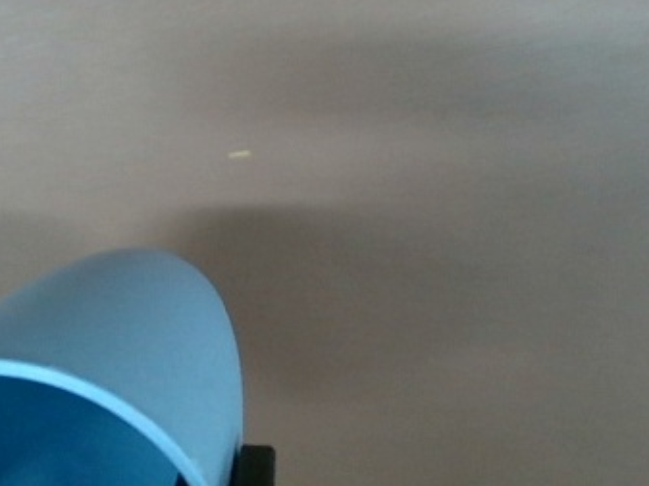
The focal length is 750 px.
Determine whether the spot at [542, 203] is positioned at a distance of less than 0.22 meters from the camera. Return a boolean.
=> false
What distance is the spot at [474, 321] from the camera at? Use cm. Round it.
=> ~31 centimeters
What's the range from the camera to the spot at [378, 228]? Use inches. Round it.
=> ~12 inches
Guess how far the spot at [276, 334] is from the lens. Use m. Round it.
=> ~0.30 meters
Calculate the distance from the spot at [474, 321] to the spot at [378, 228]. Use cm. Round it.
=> ~6 centimeters
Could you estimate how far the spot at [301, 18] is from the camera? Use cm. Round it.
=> ~27 centimeters
